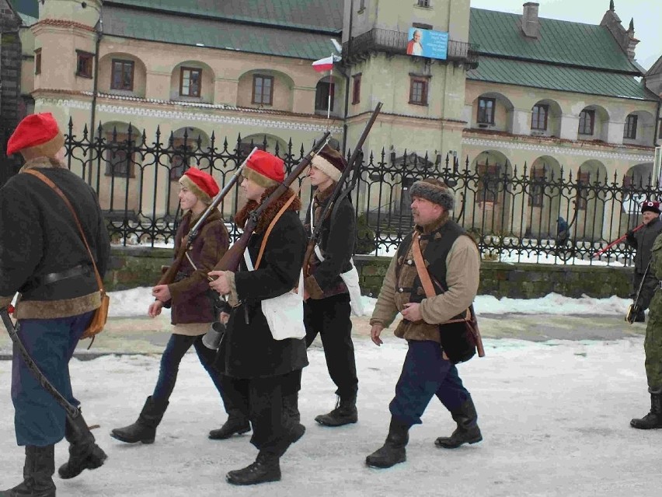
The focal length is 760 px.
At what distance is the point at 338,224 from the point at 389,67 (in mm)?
29946

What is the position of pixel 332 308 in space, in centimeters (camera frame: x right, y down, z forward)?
(1, 43, 543)

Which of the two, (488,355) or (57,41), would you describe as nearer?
(488,355)

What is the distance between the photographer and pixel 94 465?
4.11 metres

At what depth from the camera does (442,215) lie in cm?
478

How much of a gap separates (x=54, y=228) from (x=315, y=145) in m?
2.16

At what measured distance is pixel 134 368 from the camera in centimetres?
695

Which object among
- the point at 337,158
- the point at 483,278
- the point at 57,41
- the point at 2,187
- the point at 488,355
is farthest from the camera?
the point at 57,41

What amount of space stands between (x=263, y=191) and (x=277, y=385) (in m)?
1.10

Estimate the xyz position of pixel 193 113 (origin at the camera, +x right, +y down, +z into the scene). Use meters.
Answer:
(-6.16, -6.04, 34.03)

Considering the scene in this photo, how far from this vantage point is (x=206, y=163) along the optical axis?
93.7ft

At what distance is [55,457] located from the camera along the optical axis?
458 cm

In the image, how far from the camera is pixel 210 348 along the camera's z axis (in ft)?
14.7

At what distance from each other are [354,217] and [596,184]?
844 centimetres

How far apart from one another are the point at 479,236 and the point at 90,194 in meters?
10.6

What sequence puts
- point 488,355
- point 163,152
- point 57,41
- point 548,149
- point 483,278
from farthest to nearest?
point 548,149 → point 57,41 → point 483,278 → point 163,152 → point 488,355

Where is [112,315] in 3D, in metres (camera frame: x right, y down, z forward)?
(-2.83, 0.86, 9.80)

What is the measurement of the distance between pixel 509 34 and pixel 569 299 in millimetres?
32745

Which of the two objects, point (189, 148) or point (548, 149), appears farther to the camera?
point (548, 149)

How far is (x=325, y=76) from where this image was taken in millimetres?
36438

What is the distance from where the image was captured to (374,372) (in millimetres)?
7254

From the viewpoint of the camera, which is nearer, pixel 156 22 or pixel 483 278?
pixel 483 278

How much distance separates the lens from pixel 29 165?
3814mm
